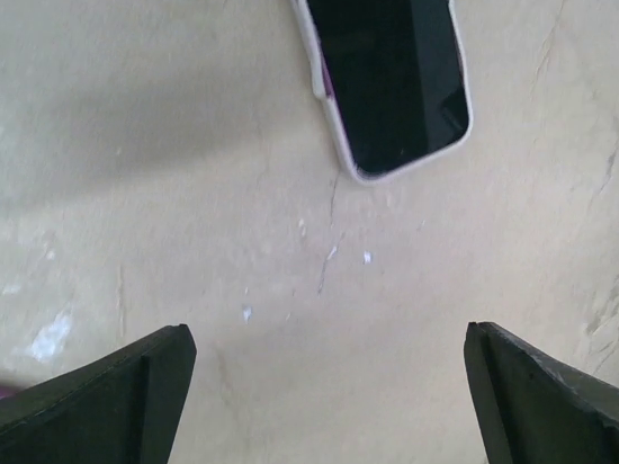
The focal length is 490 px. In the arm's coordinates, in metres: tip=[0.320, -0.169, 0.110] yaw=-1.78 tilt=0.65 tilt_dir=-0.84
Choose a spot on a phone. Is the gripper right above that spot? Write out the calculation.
Phone: pixel (384, 72)
Spot straight below the gripper: (253, 242)
Error right in the picture ≈ 0.062 m
Error up in the picture ≈ 0.079 m
Picture right, in the arm's axes = (cos(yaw), sin(yaw)) = (cos(-1.78), sin(-1.78)) = (-0.208, -0.978)
Picture up, in the arm's axes = (-sin(yaw), cos(yaw)) = (0.978, -0.208)
Move = error right · picture right + error up · picture up = 0.062 · (-0.208, -0.978) + 0.079 · (0.978, -0.208) = (0.064, -0.077) m
New position = tip + move = (0.320, -0.169) + (0.064, -0.077) = (0.384, -0.246) m
Distance to move = √(0.064² + (-0.077)²) = 0.100 m
Lined up (within 0.02 m)? 0.100 ≥ 0.02, so no
